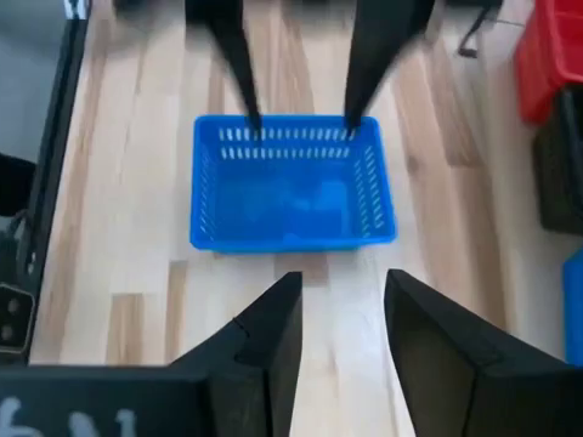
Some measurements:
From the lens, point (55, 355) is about 304 millimetres away.
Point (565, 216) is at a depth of 295 millimetres.
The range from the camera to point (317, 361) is 315 millimetres.
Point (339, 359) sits 317 millimetres from the camera.
